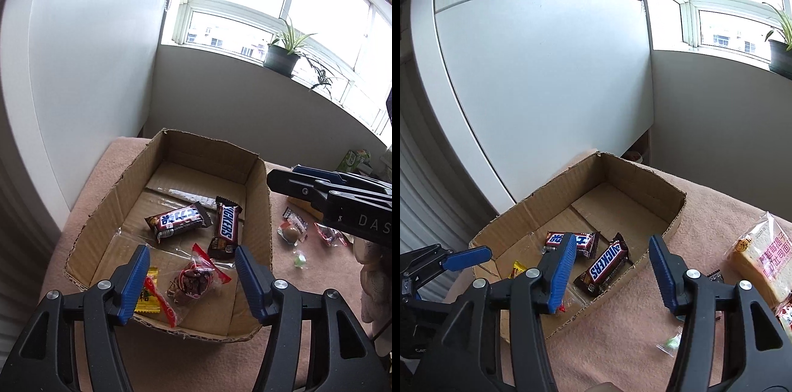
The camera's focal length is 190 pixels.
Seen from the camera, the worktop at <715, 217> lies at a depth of 0.235 meters.
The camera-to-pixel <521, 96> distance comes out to 0.264 meters.
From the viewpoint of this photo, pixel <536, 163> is 0.349 meters away.
